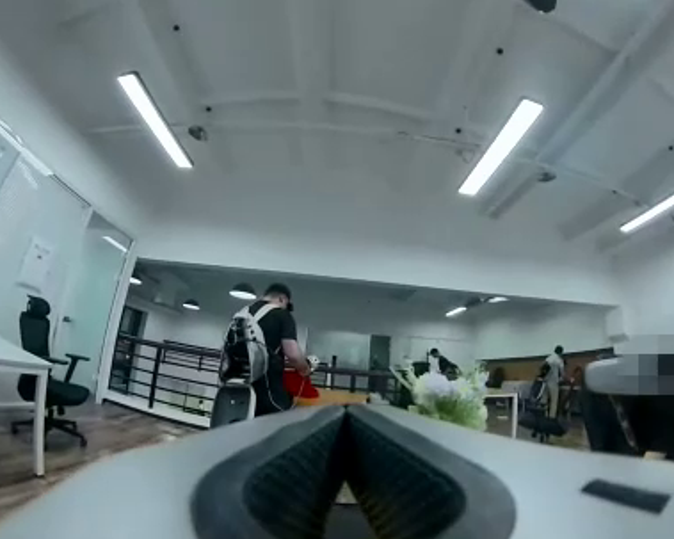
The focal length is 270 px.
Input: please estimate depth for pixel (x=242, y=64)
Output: 2241mm
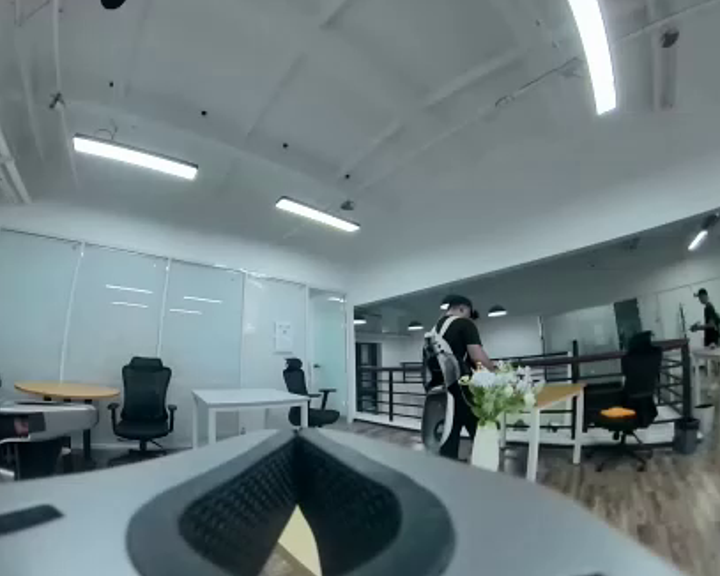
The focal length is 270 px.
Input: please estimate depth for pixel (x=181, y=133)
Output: 2210mm
